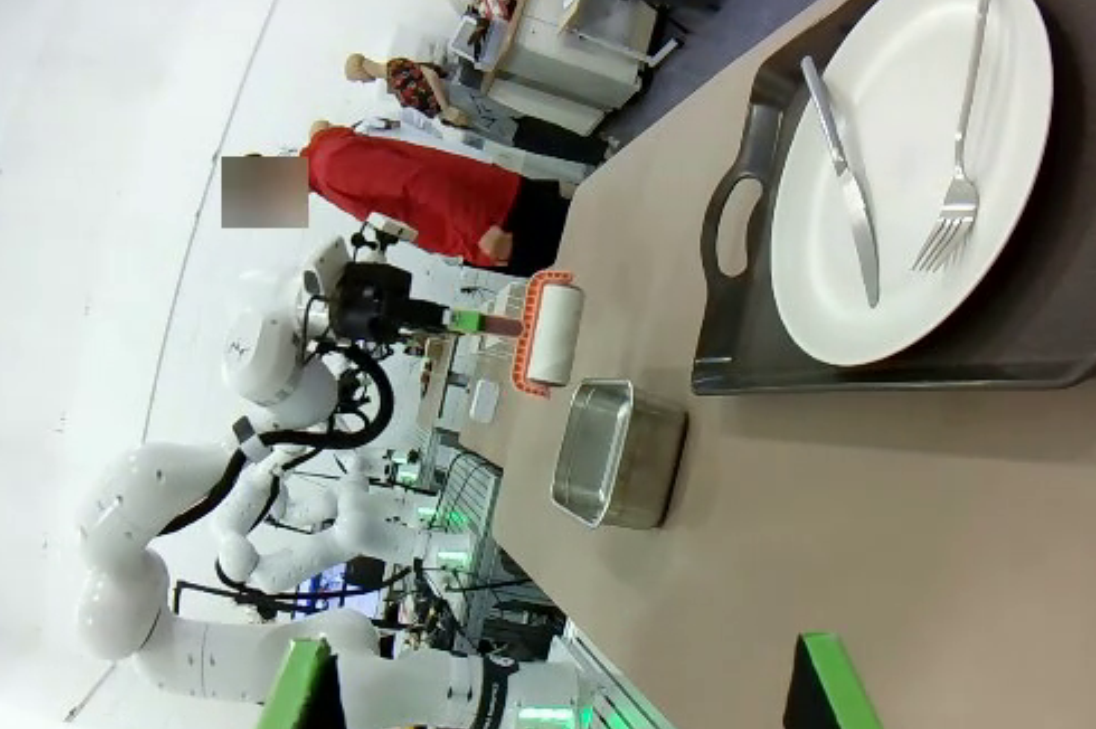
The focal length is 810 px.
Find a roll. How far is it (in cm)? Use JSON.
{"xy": [562, 303], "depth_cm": 82.7}
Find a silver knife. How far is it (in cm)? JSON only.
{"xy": [860, 215], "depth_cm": 45.4}
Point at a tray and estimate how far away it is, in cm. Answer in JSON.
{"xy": [1043, 320], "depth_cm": 32.2}
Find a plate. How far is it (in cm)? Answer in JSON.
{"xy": [895, 79], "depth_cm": 44.7}
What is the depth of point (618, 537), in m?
0.77
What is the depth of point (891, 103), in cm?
45.1
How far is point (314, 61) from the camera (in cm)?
449.0
